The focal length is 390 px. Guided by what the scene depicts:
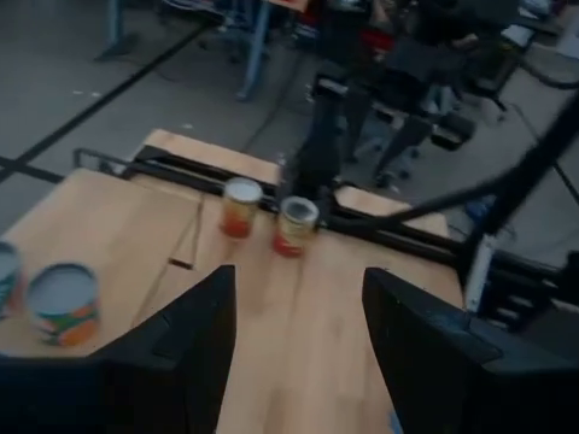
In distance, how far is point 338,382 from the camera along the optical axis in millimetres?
593

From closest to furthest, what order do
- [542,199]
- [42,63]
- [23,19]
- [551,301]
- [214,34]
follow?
1. [551,301]
2. [42,63]
3. [542,199]
4. [23,19]
5. [214,34]

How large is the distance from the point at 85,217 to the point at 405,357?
0.53 m

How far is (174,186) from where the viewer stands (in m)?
0.84

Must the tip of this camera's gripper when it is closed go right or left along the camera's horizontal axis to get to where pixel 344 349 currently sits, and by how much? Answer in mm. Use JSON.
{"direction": "right", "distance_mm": 84}

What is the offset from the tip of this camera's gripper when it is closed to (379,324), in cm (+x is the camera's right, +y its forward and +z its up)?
(1.7, -1.5, -0.6)

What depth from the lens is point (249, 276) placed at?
0.70m

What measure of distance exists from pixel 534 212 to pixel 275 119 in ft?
6.81

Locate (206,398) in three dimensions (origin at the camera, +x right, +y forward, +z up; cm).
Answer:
(-1.6, 7.3, -3.5)

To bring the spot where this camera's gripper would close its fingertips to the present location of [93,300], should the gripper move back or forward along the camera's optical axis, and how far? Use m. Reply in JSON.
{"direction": "forward", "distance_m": 0.263}

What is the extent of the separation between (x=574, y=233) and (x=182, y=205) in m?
3.17

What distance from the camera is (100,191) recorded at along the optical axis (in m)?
0.56

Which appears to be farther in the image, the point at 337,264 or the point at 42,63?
the point at 42,63

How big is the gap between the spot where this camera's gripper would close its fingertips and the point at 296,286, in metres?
0.62

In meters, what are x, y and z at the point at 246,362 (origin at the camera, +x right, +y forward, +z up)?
(-0.065, 0.579, -0.218)

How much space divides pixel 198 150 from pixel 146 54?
300.8cm

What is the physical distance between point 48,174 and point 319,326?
77.39 inches

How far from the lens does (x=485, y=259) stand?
2.632ft

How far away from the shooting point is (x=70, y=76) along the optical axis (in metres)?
2.86

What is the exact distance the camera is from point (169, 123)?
8.952 ft

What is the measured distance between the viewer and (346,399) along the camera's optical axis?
577 millimetres

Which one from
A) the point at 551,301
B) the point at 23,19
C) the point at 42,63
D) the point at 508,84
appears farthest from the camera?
the point at 508,84

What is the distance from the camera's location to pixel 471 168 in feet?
10.50

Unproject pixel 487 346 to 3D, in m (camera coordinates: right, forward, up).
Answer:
(0.032, 0.065, -0.021)

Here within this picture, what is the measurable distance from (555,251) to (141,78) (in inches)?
128.91

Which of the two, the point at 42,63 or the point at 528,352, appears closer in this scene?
the point at 528,352

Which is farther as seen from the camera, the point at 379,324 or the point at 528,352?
the point at 379,324
